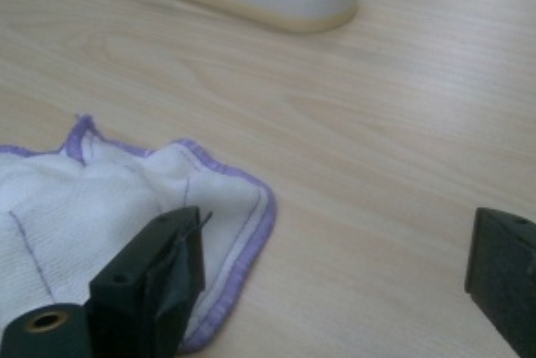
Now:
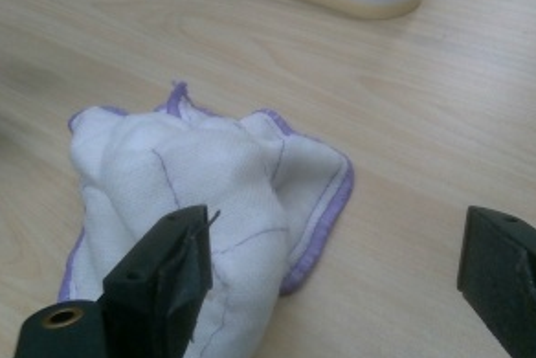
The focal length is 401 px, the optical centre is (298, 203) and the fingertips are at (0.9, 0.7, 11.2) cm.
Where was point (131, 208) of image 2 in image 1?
out of view
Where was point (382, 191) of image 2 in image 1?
[306, 225]
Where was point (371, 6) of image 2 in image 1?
[305, 19]
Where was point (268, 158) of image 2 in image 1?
[170, 201]
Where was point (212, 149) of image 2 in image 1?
[86, 203]
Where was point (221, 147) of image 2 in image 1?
[99, 200]
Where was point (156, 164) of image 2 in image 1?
[12, 228]
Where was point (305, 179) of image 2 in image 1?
[220, 217]
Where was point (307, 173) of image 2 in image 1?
[220, 211]
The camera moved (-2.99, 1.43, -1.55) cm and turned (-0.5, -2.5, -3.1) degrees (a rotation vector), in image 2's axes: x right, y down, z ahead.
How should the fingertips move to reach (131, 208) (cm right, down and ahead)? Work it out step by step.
In image 1: out of view, so can't triangulate
Depth ≈ 13.9 cm
Right of the camera = (x - centre x) * depth / focal length = (131 - 298) * 13.9 / 401 = -5.8 cm
Down from the camera = (y - centre y) * depth / focal length = (208 - 203) * 13.9 / 401 = 0.2 cm
From the fingertips = (right, down, depth) - fingertips = (-5.8, 0.2, 13.9) - (0.9, 0.7, 11.2) = (-6.7, -0.5, 2.7) cm
Between the fingers? no
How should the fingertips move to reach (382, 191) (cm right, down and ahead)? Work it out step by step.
In image 1: (306, 225)
Lens distortion: small
Corrected for the turn = (306, 225) rotated by (0.5, 2.5, 3.1) degrees = (322, 222)
Shift in x = 322 - 382 = -60 px
Pixels from centre = 322 - 298 = 24 px
Depth = (focal length * move right - pixels from centre * move ahead) / shift = (401 * (-2.99) - 24 * (-1.55)) / (-60) = (-1198.99 - (-37.2)) / (-60) = -1161.79 / (-60) = 19.4 cm
Right of the camera = (x - centre x) * depth / focal length = (382 - 298) * 19.4 / 401 = 4.1 cm
Down from the camera = (y - centre y) * depth / focal length = (191 - 203) * 19.4 / 401 = -0.6 cm
From the fingertips = (right, down, depth) - fingertips = (4.1, -0.6, 19.4) - (0.9, 0.7, 11.2) = (3.2, -1.3, 8.2) cm
Between the fingers? no
